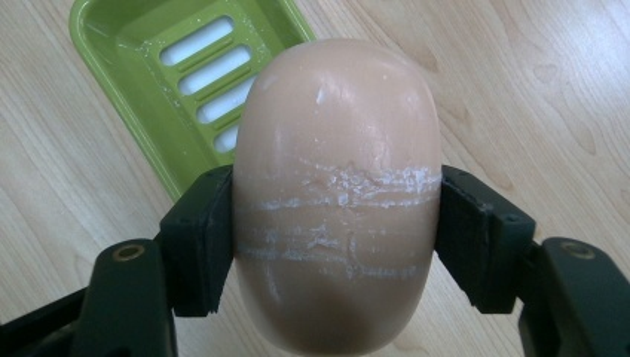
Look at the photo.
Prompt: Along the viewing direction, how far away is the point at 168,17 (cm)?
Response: 16.1 cm

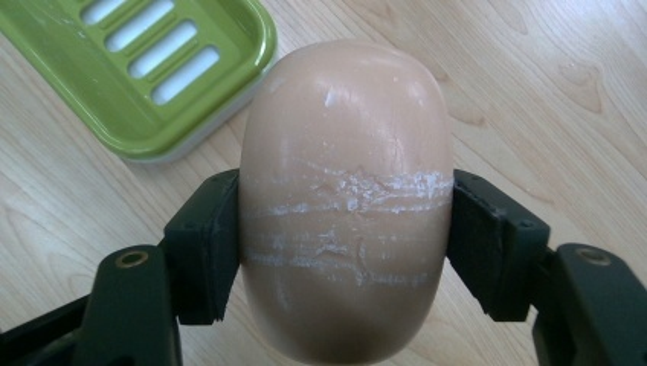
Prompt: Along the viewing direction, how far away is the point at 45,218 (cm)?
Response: 17.0 cm

